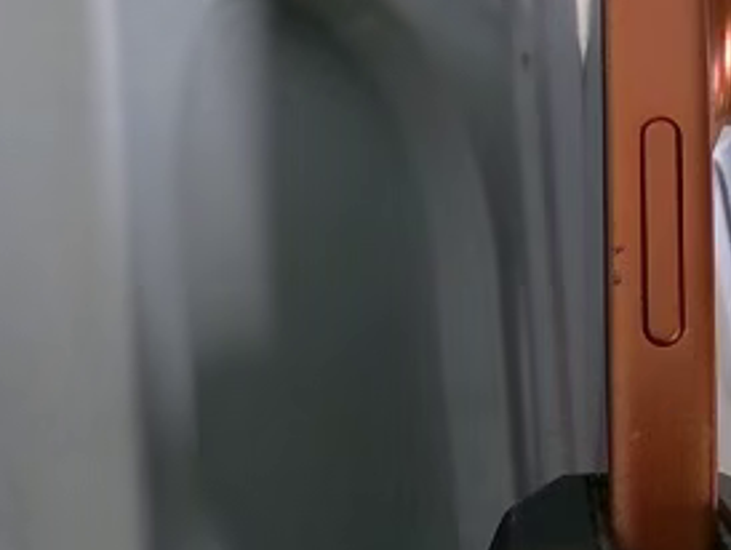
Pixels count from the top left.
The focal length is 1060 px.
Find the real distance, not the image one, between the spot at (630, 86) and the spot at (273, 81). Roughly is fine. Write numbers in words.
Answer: Eight centimetres.
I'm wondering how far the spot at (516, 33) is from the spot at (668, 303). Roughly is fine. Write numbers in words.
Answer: Fifteen centimetres.
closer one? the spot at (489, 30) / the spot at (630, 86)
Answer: The spot at (630, 86).
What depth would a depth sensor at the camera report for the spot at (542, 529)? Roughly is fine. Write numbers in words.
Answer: Eight centimetres.
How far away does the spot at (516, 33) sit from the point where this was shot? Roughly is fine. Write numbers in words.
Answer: Twenty-two centimetres.
